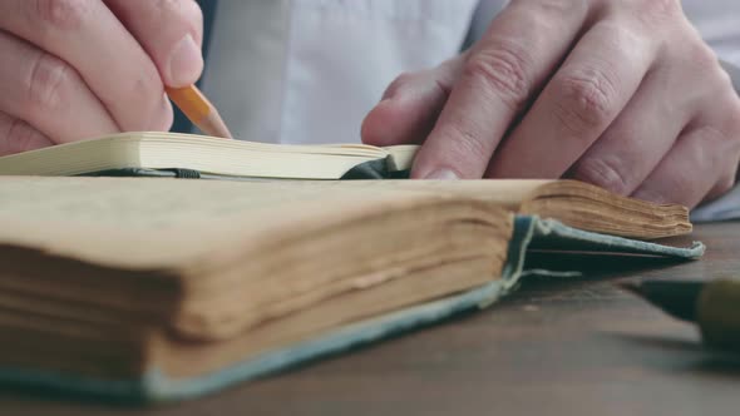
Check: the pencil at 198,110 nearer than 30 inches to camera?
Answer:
yes
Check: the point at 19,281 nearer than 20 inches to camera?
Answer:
yes
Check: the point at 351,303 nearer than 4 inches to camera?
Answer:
no
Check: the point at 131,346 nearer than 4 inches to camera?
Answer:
no
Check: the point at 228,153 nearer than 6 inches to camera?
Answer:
no
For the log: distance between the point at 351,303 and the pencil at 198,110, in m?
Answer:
Taking depth into account, the point at 351,303 and the pencil at 198,110 are 0.190 metres apart.
